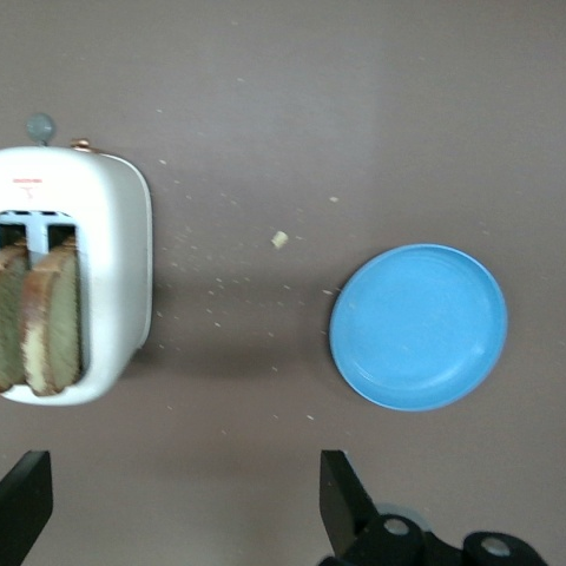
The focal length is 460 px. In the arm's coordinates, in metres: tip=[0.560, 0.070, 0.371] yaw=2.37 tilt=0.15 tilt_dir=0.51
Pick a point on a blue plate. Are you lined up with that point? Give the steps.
Blue plate: at (420, 318)
Spot straight below the gripper: (220, 267)
Offset right in the picture ≈ 0.233 m
Offset up in the picture ≈ -0.063 m
Picture right, in the arm's axes = (cos(yaw), sin(yaw)) = (cos(2.37), sin(2.37)) = (-0.717, 0.697)
Picture up, in the arm's axes = (-sin(yaw), cos(yaw)) = (-0.697, -0.717)
Move = offset right × picture right + offset up × picture up = 0.233 × (-0.717, 0.697) + (-0.063) × (-0.697, -0.717) = (-0.123, 0.208) m
Goal = tip + move = (0.560, 0.070) + (-0.123, 0.208) = (0.437, 0.278) m
Distance to move = √((-0.123)² + 0.208²) = 0.242 m
Lined up (within 0.02 m)? 0.242 ≥ 0.02, so no
